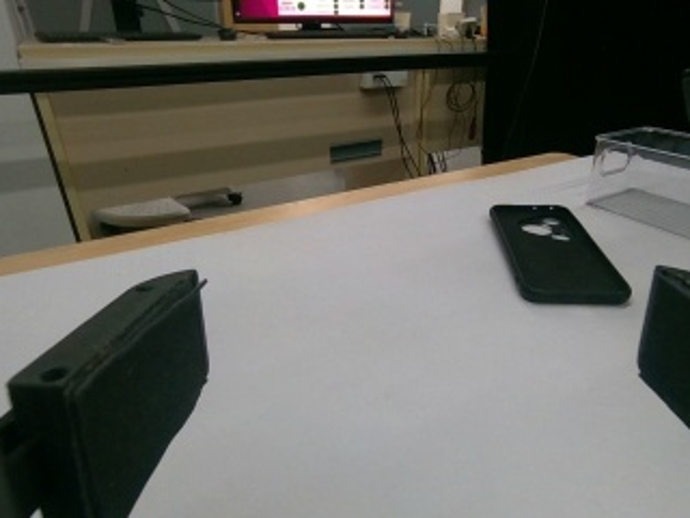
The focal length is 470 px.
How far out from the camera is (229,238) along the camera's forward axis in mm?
426

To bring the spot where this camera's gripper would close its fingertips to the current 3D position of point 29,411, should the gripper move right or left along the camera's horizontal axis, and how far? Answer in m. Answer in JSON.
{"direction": "left", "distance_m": 0.055}

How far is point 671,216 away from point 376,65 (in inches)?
37.67

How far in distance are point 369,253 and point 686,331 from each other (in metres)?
0.320

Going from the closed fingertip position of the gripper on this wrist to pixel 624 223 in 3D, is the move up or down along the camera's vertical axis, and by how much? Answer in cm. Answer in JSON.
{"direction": "up", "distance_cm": 4.2}

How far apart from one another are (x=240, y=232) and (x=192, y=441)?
246mm

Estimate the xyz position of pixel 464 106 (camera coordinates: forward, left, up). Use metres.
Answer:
(1.792, -0.468, 0.592)

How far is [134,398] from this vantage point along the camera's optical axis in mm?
69

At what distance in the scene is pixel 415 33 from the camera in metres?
1.720

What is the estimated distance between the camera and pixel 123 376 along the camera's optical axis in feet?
0.217

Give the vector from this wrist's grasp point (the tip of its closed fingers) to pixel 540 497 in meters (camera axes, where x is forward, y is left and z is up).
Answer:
(0.075, -0.063, -0.092)

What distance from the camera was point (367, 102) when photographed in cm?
161.5

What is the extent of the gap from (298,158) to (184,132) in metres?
0.374

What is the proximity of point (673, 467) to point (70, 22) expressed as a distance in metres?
2.286

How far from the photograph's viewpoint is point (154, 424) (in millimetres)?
74

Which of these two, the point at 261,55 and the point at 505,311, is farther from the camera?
the point at 261,55

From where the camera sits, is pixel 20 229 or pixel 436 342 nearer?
pixel 436 342

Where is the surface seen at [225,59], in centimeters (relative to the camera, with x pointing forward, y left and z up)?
(132.4, 33.3, 55.9)

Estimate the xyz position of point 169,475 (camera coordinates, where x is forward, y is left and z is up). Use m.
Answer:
(0.204, 0.075, -0.093)

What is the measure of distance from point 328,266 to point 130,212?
172.5 cm

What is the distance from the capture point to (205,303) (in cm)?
33.1

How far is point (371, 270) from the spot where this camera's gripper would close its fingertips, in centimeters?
25.6

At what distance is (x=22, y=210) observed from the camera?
1.245 metres

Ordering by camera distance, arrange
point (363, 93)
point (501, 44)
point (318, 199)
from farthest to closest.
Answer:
point (363, 93), point (501, 44), point (318, 199)

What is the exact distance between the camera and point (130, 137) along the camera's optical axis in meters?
1.317

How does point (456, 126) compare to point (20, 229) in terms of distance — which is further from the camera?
point (456, 126)

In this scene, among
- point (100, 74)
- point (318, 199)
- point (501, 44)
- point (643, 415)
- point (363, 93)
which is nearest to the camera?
point (643, 415)
